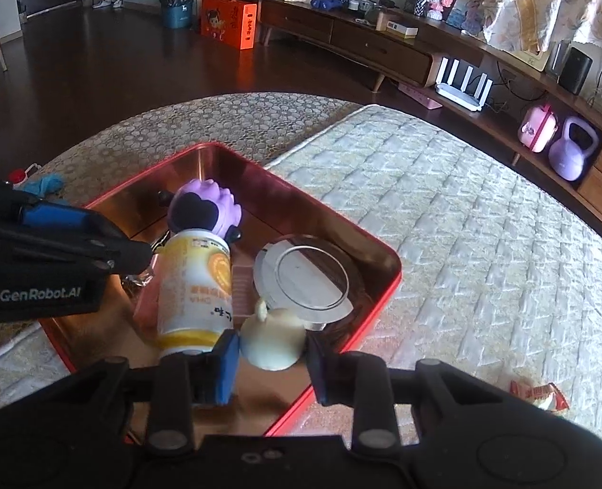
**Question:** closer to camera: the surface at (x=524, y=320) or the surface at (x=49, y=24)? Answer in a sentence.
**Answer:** Of the two, the surface at (x=524, y=320) and the surface at (x=49, y=24), the one nearest the camera is the surface at (x=524, y=320).

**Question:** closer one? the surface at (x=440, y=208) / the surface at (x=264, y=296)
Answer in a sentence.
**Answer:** For the surface at (x=440, y=208) versus the surface at (x=264, y=296), closer to the camera is the surface at (x=264, y=296).

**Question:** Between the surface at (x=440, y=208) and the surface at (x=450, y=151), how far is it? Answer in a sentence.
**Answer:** The surface at (x=440, y=208) lies at a distance from the surface at (x=450, y=151) of about 4.5 in.

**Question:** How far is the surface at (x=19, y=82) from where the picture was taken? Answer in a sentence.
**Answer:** From the lens, the surface at (x=19, y=82) is about 63.4 in away.

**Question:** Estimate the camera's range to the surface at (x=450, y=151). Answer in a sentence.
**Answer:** The surface at (x=450, y=151) sits 16.7 in from the camera.

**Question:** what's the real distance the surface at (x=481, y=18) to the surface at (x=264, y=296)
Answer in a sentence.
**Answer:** Going straight from the surface at (x=481, y=18) to the surface at (x=264, y=296) covers 71.0 in.

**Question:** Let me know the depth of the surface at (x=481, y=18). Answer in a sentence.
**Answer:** Looking through the camera, the surface at (x=481, y=18) is about 50.8 in away.

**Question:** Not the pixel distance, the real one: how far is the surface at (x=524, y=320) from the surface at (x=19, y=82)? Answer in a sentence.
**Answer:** A straight line from the surface at (x=524, y=320) to the surface at (x=19, y=82) would be 106.6 in long.

